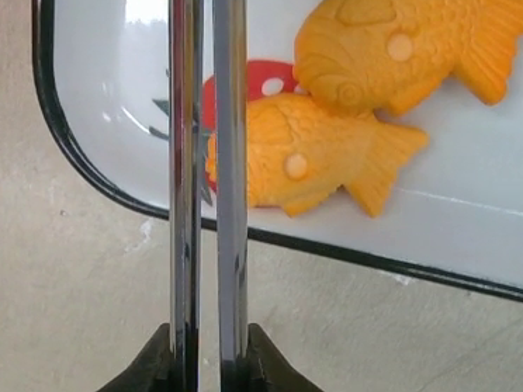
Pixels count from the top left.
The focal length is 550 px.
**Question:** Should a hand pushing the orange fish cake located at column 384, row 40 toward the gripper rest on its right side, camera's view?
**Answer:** yes

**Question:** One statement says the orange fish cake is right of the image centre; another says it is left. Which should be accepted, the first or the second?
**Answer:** the first

